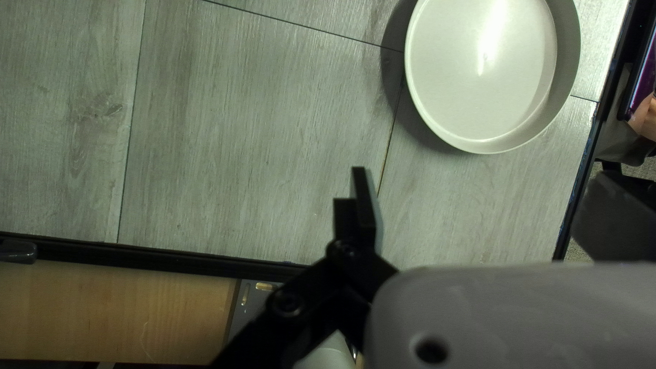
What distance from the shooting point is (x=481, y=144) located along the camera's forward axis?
50.1cm

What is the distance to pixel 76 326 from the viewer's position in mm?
451

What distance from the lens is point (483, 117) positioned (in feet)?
1.643

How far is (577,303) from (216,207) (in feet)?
1.398

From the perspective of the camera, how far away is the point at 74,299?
444 mm

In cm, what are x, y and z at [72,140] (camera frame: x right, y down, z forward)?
(-28.1, -4.8, 40.9)

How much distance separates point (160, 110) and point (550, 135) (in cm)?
52.6

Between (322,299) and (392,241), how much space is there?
0.430 m

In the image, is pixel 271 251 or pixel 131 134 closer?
pixel 131 134

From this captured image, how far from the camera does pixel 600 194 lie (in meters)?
0.137

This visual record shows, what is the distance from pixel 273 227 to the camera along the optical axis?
1.562 feet

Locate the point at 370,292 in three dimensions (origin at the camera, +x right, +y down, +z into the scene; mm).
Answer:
(11, 27, 91)

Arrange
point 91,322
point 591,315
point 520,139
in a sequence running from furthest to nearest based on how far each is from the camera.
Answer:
point 520,139, point 91,322, point 591,315

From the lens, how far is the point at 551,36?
1.633 ft

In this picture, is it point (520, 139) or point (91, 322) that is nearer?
point (91, 322)

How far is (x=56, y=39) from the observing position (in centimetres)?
38.7

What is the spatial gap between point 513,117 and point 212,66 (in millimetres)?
402

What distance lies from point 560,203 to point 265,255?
1.467 feet

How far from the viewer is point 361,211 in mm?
117

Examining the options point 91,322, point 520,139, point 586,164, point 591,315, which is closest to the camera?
point 591,315

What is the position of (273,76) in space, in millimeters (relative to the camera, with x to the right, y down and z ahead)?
(-62, -129, 438)

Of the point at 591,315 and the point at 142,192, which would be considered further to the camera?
the point at 142,192

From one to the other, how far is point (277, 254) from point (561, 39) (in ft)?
1.566
